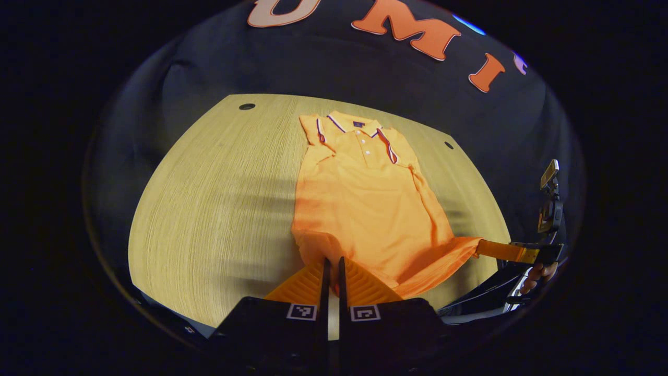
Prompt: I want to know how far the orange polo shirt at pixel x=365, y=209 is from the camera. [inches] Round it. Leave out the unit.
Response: 11

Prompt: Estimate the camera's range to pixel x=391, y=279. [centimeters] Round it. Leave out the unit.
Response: 21

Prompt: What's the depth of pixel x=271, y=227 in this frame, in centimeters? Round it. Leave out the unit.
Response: 23

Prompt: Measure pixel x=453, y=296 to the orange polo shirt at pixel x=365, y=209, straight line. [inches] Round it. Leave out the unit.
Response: 11

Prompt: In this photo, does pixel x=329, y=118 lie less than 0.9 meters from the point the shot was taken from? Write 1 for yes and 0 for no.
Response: 1

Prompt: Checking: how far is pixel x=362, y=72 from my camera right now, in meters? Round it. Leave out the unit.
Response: 0.45

